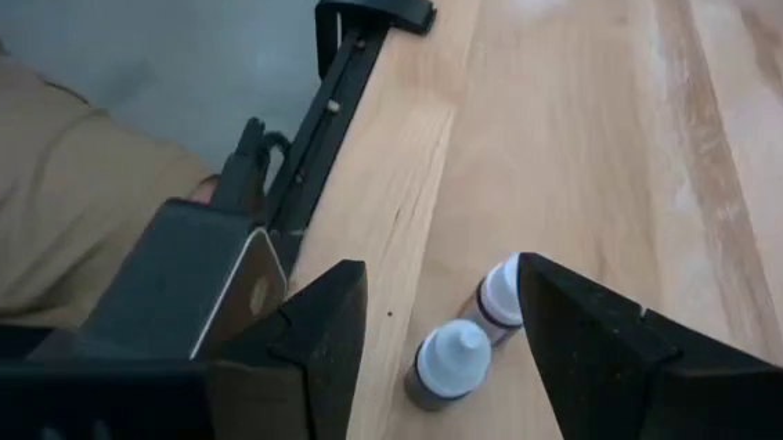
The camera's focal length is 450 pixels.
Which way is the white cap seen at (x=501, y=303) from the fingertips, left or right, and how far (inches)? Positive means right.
+0.7

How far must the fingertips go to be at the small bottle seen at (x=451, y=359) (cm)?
2.2

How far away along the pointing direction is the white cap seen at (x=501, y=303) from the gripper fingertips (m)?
0.012

